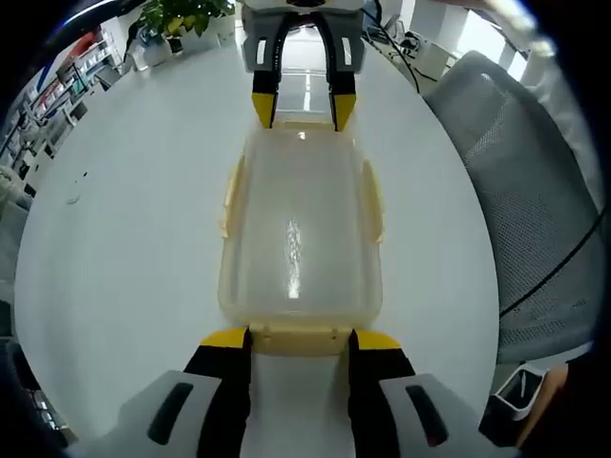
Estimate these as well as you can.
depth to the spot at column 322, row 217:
146 mm.
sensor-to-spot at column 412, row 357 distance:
111 mm.
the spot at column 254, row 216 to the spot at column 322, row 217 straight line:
49 mm.
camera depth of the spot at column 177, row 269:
130 mm.
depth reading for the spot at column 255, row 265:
133 mm.
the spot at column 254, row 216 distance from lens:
144 mm.
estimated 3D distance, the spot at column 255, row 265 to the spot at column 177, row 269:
64 mm.
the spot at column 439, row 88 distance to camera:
227 mm.
